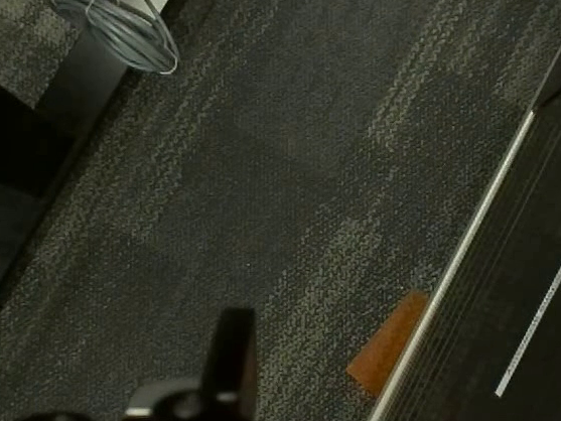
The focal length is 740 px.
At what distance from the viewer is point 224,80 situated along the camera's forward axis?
3.054 feet

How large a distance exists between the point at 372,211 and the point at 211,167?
206 millimetres

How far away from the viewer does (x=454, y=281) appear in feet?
2.305

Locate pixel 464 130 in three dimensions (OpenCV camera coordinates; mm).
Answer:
(231, -100, 917)

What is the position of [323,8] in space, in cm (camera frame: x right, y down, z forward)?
(5.5, -25.4, 93.6)

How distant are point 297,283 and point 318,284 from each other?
2.6 cm

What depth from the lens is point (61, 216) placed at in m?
0.921

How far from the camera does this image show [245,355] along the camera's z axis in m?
0.134

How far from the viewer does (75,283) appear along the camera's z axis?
912 millimetres

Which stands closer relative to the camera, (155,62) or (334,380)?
(155,62)

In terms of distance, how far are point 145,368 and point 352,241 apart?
29.5cm

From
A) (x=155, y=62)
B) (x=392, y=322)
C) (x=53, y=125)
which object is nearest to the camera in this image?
(x=155, y=62)

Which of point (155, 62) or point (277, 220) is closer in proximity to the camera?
point (155, 62)

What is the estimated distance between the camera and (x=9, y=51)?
95.3 centimetres

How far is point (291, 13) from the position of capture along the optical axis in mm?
937

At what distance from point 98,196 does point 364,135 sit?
337 millimetres

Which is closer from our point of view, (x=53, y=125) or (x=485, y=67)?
(x=53, y=125)

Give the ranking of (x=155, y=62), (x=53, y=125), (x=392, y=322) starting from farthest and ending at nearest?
(x=392, y=322)
(x=53, y=125)
(x=155, y=62)

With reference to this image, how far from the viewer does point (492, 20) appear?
929 millimetres

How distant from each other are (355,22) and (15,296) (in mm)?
538

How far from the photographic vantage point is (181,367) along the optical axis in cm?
89.9

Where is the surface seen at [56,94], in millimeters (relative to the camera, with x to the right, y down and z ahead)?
(-257, -134, 870)

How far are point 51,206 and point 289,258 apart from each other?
0.298 m
